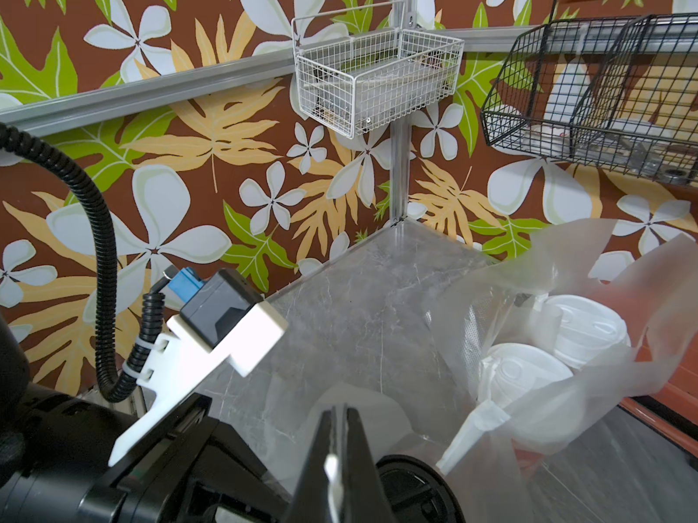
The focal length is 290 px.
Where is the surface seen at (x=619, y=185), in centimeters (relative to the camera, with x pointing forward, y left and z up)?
(48.6, -42.1, 11.1)

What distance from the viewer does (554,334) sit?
0.996 feet

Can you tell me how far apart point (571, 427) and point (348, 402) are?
288mm

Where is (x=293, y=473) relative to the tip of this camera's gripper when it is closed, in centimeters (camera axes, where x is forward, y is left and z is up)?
(30.3, 7.1, -22.0)

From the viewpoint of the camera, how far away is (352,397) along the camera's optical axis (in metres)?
0.47

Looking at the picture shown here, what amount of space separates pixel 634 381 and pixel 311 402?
38.5 centimetres

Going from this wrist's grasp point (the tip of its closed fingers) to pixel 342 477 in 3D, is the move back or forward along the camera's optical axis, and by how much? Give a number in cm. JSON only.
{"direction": "back", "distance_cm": 2.5}

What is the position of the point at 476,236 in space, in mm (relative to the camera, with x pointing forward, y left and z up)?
(727, -303, 57)

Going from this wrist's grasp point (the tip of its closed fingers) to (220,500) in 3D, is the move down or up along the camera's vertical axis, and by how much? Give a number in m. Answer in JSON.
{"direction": "down", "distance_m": 0.053}

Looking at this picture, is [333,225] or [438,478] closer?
[438,478]

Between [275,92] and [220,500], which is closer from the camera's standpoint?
[220,500]

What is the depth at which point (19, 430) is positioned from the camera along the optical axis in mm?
123

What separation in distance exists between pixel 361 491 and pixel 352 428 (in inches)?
0.75

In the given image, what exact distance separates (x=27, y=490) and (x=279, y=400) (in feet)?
1.24

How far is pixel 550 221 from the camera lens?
23.14 inches

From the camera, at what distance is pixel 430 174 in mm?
752

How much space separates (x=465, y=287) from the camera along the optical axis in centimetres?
28.2

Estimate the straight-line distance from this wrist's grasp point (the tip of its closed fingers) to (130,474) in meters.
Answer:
0.09

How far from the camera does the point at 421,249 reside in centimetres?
73.3

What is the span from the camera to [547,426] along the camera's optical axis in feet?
0.84

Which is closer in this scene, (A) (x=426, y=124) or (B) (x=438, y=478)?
(B) (x=438, y=478)

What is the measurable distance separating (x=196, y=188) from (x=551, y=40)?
0.58 metres

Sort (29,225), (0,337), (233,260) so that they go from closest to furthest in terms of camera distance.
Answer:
(0,337) → (29,225) → (233,260)

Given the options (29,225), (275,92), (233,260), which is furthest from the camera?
(233,260)

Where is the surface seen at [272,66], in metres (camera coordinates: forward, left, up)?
(0.462, 0.124, 0.291)

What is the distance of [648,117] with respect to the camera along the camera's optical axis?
42.4cm

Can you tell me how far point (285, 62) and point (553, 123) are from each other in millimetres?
392
